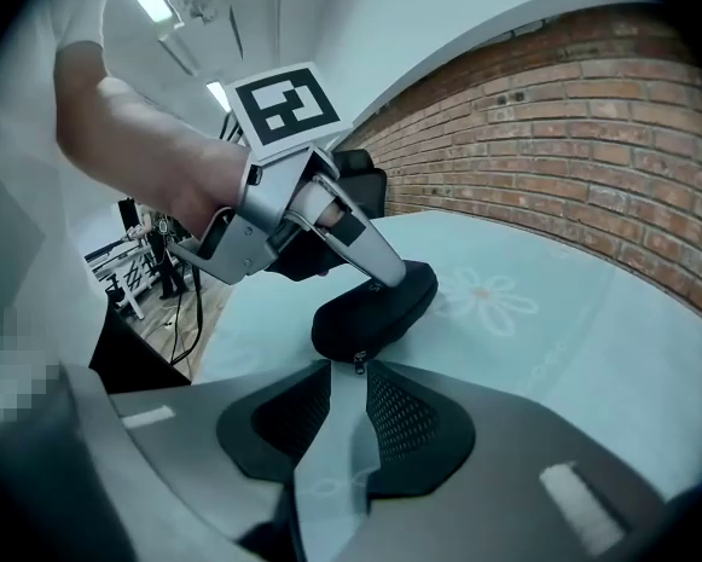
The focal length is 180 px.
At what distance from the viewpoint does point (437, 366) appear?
0.478 ft

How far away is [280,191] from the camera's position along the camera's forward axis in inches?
4.04

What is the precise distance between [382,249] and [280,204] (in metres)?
0.08

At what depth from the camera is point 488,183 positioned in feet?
1.75

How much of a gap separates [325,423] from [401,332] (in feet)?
0.31

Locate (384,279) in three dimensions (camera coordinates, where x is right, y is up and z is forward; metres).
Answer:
(0.027, 0.001, 0.144)

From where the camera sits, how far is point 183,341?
4.299 feet

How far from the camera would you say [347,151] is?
1012mm

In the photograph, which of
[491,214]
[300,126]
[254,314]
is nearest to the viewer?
[300,126]

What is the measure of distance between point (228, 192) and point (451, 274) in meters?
0.31

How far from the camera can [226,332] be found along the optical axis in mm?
203

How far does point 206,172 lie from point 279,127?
0.07 m

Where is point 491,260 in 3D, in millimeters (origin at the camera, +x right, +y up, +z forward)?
(269, 37, 300)

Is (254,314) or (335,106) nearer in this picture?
(335,106)

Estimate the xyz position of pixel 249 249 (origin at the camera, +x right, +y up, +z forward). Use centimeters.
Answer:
(-7.4, 2.3, 12.2)

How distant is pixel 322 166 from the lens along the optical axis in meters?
0.11

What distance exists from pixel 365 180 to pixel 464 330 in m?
1.14

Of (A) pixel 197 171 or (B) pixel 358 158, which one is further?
(B) pixel 358 158

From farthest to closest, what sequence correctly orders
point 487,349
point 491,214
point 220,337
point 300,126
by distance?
point 491,214, point 220,337, point 487,349, point 300,126

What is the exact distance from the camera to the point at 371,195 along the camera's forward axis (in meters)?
1.10

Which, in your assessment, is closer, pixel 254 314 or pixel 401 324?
pixel 401 324

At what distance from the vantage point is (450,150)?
0.64m

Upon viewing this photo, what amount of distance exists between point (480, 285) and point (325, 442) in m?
0.27
